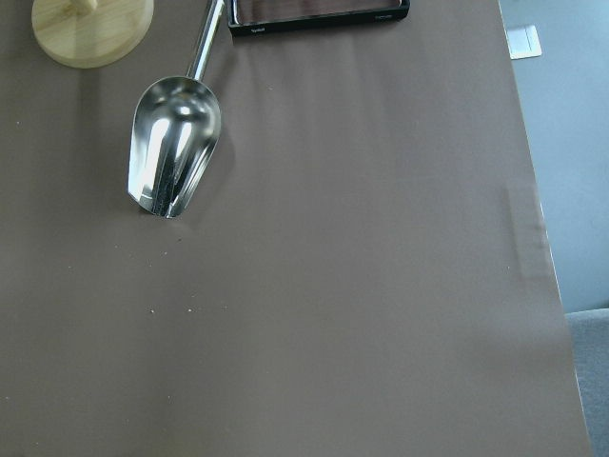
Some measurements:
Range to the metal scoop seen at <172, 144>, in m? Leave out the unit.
0.47

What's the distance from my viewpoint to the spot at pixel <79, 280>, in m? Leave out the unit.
0.47

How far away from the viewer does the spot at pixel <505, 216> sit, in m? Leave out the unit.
0.46

